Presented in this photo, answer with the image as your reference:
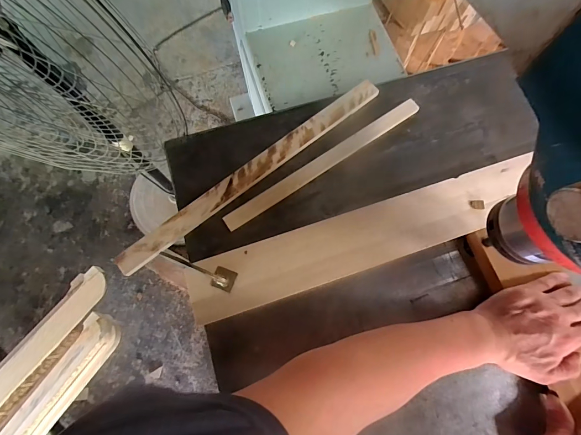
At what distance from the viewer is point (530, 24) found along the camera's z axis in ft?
0.64

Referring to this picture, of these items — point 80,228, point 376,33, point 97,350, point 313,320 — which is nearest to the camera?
point 313,320

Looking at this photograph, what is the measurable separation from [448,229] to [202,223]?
1.141 feet

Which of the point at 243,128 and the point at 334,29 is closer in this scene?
the point at 243,128

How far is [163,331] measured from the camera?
4.301 feet

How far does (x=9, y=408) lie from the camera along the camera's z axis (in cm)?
107.8

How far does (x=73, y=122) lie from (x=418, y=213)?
32.88 inches

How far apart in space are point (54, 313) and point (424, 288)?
4.293 feet

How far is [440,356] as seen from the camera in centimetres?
33.2

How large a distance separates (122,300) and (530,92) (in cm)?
154.1

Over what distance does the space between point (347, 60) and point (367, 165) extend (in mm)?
498

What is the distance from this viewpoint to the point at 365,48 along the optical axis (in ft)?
2.78

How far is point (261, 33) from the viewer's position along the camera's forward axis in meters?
0.86

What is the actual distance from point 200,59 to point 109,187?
2.703 ft

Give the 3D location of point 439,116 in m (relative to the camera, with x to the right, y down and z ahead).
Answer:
(0.243, -0.166, 0.507)

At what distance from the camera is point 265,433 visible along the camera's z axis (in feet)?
0.68

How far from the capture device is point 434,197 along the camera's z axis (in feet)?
1.45

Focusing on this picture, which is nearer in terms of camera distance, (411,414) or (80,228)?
(411,414)

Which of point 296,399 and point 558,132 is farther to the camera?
point 296,399

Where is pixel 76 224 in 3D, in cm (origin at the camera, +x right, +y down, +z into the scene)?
(-98.6, 3.1, 143.0)

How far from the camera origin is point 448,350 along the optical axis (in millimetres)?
340

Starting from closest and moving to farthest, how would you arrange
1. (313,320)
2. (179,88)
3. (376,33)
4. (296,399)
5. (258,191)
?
(296,399), (313,320), (258,191), (376,33), (179,88)

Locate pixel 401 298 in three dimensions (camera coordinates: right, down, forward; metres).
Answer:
(0.154, 0.113, 0.430)
